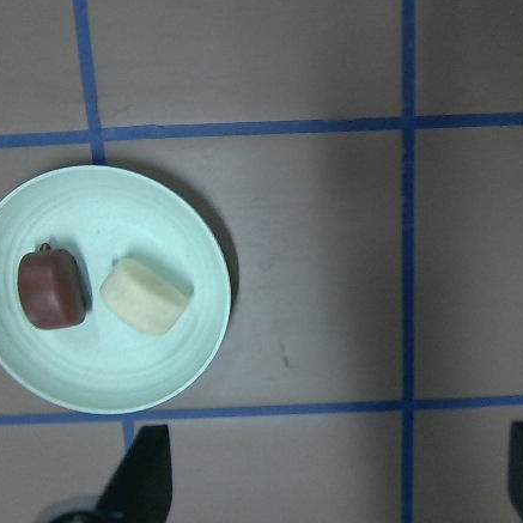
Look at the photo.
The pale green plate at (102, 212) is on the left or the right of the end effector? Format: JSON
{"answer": "left"}
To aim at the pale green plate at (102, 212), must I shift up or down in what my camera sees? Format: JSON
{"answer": "up"}
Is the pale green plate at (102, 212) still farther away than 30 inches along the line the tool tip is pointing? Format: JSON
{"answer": false}
